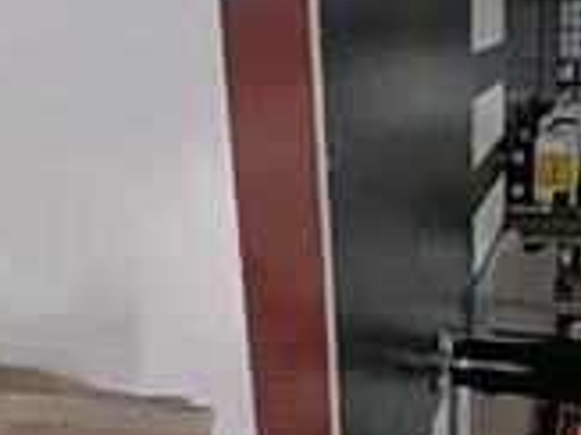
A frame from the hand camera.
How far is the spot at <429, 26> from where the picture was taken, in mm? Approximately 4897 millimetres.
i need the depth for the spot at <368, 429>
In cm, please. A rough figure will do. Estimated at 387 centimetres.
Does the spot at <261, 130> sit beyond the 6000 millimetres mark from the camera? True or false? false
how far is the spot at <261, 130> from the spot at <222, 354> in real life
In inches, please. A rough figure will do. Approximately 83 inches.
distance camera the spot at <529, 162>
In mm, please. About 8624 millimetres.
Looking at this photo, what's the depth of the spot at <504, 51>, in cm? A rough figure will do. It's 809 centimetres away.
